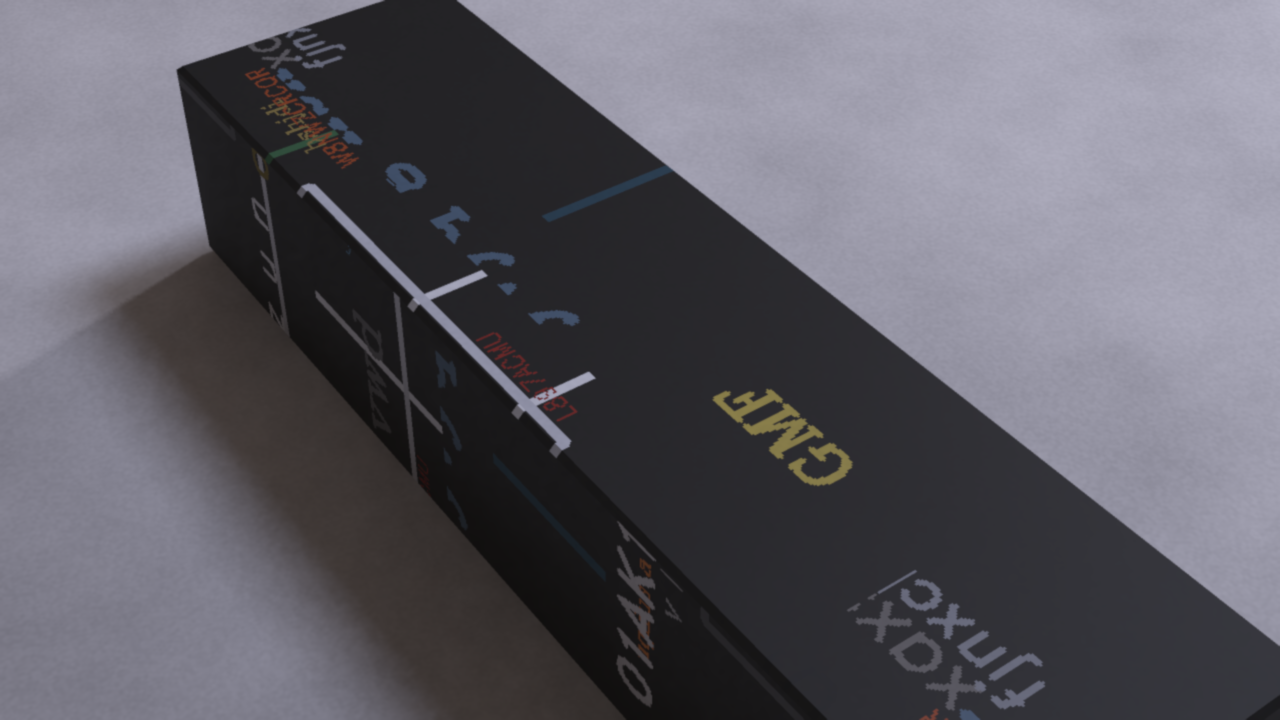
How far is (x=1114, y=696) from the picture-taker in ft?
0.562

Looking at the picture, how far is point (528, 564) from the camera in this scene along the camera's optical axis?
0.217m

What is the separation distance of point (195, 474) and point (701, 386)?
7.9 cm

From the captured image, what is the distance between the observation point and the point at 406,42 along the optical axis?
10.36 inches

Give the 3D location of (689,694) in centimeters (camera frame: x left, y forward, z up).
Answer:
(-0.5, 19.1, -3.7)

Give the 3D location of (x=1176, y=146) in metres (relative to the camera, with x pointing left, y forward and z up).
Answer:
(-0.094, 0.306, 0.038)

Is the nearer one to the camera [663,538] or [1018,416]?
[663,538]

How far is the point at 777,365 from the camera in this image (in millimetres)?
208

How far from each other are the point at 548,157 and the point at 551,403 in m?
0.050

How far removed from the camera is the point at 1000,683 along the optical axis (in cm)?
17.2

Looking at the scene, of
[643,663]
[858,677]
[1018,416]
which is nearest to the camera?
[858,677]

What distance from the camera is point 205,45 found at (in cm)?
32.8

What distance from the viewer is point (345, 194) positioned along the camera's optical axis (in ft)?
0.765

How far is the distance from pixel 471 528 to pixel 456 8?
88mm

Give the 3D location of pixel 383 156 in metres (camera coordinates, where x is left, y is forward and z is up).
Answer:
(0.035, 0.240, 0.028)

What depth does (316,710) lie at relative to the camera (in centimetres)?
21.1

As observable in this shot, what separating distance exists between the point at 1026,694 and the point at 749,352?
2.24 inches

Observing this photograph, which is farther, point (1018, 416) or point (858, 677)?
point (1018, 416)

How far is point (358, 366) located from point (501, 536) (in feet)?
0.121

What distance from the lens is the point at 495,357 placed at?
20.8 centimetres

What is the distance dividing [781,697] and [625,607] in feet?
0.095

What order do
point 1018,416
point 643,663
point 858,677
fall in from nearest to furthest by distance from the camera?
point 858,677 → point 643,663 → point 1018,416
